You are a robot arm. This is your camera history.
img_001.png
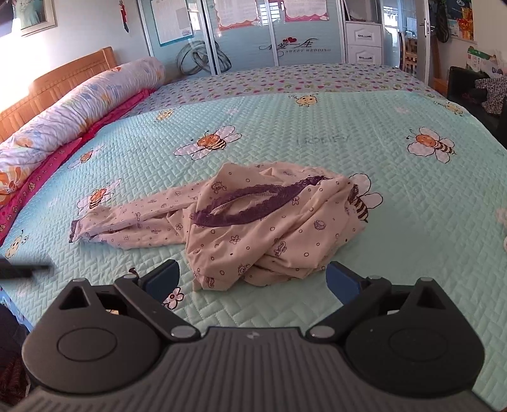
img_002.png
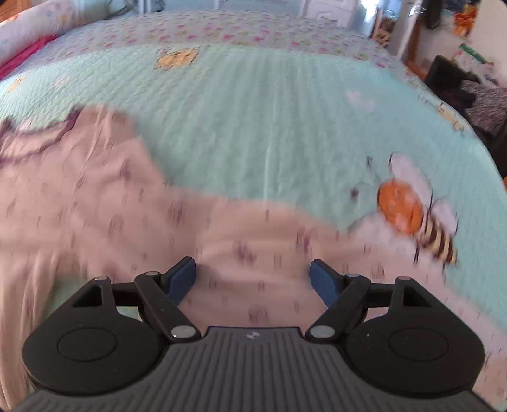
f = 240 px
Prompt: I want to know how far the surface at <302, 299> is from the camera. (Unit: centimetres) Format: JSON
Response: {"estimate_cm": 13.3}

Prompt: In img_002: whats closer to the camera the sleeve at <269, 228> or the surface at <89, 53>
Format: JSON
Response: {"estimate": "sleeve at <269, 228>"}

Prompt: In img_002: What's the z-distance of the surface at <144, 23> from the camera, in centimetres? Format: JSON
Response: {"estimate_cm": 59.6}

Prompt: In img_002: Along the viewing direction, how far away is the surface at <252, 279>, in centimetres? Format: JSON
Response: {"estimate_cm": 13.6}

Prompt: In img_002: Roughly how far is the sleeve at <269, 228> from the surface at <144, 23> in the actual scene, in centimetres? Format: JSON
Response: {"estimate_cm": 92.6}

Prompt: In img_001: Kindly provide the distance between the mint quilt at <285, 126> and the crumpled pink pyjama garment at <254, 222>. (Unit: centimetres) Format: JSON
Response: {"estimate_cm": 38.2}

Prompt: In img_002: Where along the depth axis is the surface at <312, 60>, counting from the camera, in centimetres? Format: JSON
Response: {"estimate_cm": 38.8}

